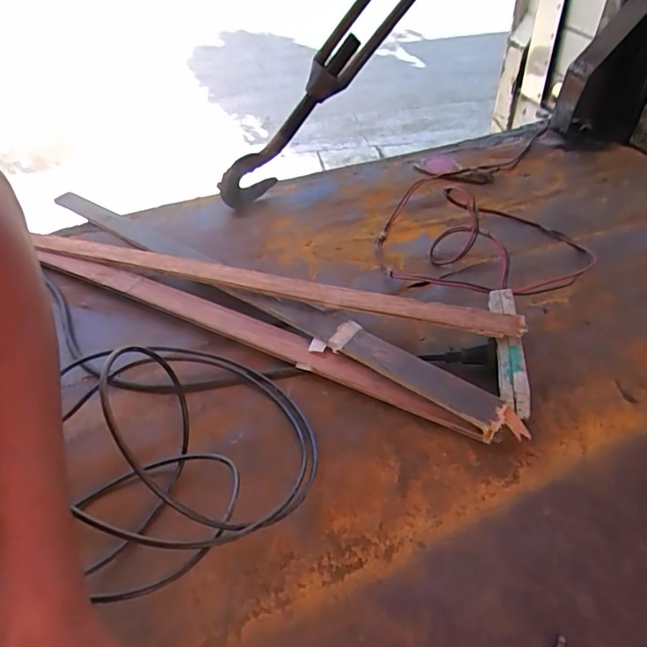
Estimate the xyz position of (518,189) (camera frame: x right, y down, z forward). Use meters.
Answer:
(0.302, -0.208, 0.766)

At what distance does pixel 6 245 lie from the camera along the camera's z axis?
0.287 meters

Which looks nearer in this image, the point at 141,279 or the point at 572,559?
the point at 572,559

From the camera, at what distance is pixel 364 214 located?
0.739m

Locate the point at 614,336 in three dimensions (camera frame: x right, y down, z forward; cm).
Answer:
(31.9, 1.4, 54.3)

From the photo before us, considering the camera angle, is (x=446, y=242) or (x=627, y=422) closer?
(x=627, y=422)

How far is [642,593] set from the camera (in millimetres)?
371

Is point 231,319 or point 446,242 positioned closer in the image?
point 231,319

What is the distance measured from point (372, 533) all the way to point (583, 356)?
29.6cm

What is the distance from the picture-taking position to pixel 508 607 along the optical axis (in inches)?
14.56

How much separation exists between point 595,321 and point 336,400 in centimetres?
31.2

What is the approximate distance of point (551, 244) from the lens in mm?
662

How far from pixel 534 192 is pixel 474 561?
0.569 metres

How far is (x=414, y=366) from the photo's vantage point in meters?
0.490

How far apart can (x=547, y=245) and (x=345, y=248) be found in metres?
0.271

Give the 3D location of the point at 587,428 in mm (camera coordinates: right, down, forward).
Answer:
(248, 99, 464)

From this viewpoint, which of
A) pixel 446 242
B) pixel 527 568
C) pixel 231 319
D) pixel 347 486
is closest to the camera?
pixel 527 568

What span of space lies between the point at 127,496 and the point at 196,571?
0.096 m

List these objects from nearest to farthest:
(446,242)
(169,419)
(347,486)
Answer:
(347,486), (169,419), (446,242)

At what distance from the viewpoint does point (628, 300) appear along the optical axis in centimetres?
57.4

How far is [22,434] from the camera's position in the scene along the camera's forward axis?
0.258 metres

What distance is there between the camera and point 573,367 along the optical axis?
51.5cm

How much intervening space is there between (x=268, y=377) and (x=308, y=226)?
286mm
